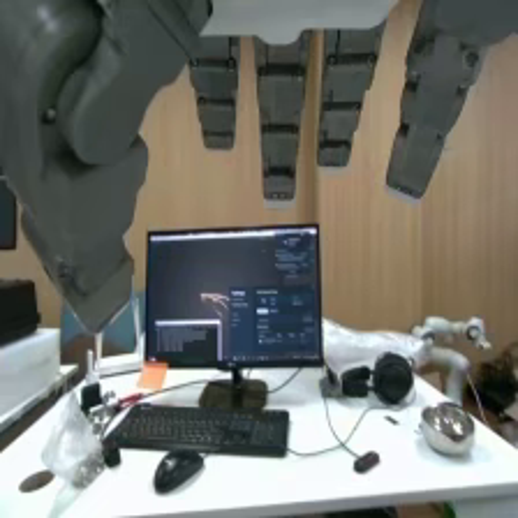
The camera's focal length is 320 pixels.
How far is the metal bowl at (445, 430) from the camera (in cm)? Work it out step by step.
Actual size ≈ 10.7 cm
Endpoints: (422, 430), (472, 430)
Size in the image = 472 - 422 = 50 px
Depth = focal length × actual size / size in the image = 320 × 10.7 / 50 = 68.5 cm
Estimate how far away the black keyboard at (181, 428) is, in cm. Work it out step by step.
Actual size ≈ 44.9 cm
Endpoints: (117, 425), (288, 434)
Size in the image = √((288 - 117)² + (434 - 425)²) = 171 px
Depth = focal length × actual size / size in the image = 320 × 44.9 / 171 = 84.0 cm
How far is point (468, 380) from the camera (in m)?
2.742
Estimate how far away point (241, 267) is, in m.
0.997
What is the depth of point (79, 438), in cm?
66.2
